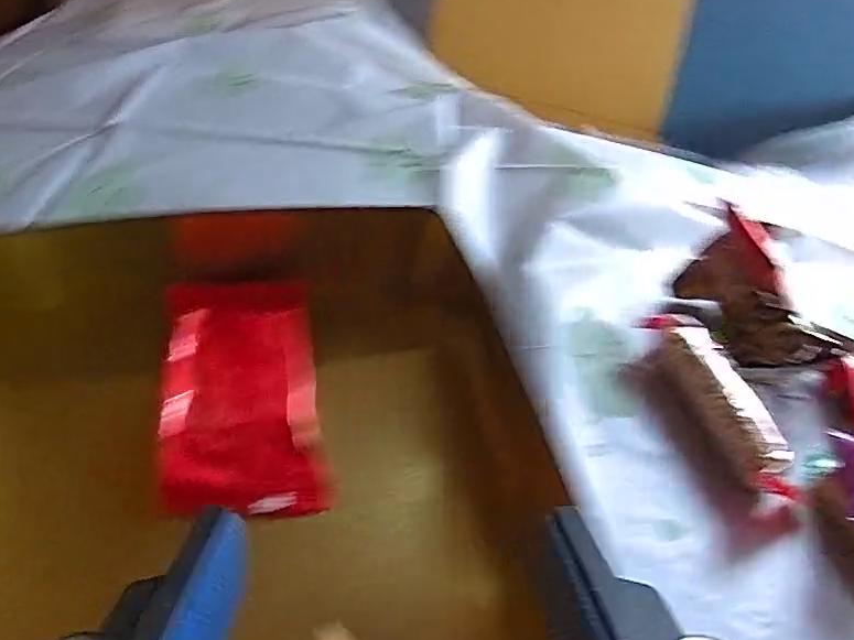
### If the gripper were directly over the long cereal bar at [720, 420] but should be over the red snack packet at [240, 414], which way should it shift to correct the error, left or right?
left

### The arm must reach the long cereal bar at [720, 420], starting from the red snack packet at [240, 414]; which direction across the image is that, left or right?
right

